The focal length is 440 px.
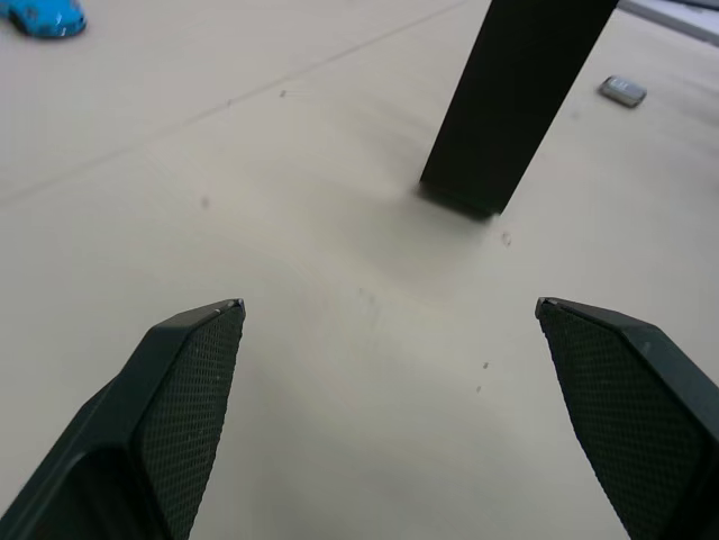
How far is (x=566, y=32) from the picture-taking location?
192 millimetres

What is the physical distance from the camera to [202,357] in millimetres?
78

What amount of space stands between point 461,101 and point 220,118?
0.527ft

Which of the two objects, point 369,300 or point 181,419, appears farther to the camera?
point 369,300

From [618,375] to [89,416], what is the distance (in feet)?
0.267

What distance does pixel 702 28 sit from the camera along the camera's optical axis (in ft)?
2.234

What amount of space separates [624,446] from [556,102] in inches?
7.38

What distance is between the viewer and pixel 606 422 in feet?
0.250

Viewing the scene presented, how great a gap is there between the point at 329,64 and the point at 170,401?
1.194ft

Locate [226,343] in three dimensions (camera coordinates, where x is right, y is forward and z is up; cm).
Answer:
(-2.8, 9.3, -1.5)

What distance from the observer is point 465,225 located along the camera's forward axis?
0.886 feet

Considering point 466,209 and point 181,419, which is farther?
point 466,209

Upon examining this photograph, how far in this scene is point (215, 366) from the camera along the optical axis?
0.085 metres

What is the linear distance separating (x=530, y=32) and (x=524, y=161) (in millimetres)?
64

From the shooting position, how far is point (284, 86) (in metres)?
0.336

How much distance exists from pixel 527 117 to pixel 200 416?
0.211 m

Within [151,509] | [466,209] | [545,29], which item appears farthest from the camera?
[466,209]

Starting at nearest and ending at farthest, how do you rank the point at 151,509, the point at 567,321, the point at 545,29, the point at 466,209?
1. the point at 151,509
2. the point at 567,321
3. the point at 545,29
4. the point at 466,209

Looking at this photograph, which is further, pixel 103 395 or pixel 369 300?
pixel 369 300

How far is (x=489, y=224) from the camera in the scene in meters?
0.275

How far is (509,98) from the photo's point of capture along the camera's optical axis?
21.9 cm

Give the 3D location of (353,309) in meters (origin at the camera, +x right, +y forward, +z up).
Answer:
(-0.003, 0.206, -0.018)

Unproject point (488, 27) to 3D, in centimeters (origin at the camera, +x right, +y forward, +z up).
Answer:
(6.0, 20.2, 11.2)
